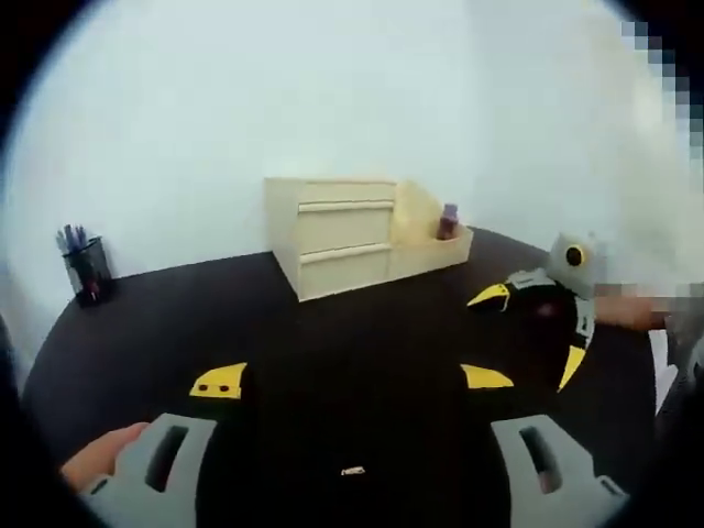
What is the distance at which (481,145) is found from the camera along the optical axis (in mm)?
670

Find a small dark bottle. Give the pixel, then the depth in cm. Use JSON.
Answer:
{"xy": [448, 221], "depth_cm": 41.6}

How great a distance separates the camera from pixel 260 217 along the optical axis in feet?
1.351

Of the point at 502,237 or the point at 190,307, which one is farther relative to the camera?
the point at 502,237

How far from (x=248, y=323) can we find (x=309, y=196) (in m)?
0.155

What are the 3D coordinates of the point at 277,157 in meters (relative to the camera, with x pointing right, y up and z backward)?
(-0.146, 0.199, -0.384)

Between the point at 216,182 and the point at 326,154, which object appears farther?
the point at 326,154

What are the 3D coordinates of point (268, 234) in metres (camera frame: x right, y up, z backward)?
(-0.168, 0.057, -0.424)

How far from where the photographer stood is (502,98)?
52.9cm

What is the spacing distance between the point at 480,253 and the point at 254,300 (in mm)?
487

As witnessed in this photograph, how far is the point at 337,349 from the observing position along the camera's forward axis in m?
0.210

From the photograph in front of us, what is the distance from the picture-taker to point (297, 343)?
0.699 ft

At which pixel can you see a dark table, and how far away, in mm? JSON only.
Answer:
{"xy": [331, 329], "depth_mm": 238}

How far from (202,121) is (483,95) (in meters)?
0.868

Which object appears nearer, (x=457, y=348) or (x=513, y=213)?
(x=457, y=348)

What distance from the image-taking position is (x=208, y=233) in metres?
0.367

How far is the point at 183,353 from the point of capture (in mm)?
170

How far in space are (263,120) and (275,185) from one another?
0.521ft

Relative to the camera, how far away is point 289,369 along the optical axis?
181 mm

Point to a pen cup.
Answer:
(88, 265)
